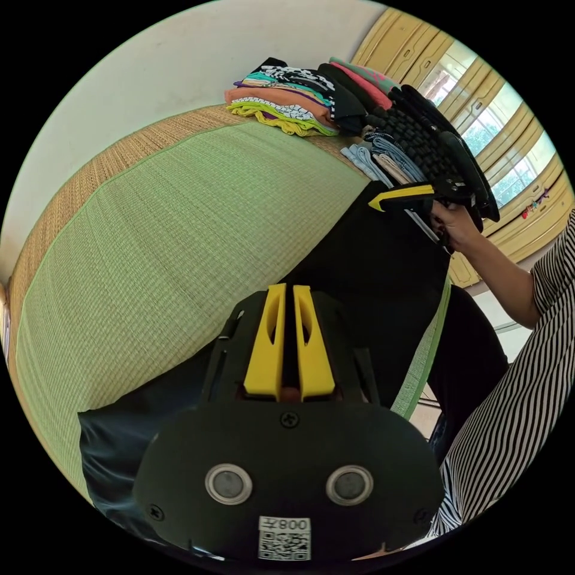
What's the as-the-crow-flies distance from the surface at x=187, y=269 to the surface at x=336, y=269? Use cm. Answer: Approx. 20.6 cm.
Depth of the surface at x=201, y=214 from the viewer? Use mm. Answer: Approx. 209 mm.
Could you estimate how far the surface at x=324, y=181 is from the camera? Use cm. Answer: Approx. 31.0 cm.
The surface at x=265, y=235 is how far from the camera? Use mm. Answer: Approx. 227 mm.
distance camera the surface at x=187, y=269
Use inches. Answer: Approx. 7.2 in.
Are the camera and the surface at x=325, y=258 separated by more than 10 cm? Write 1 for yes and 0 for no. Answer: 1
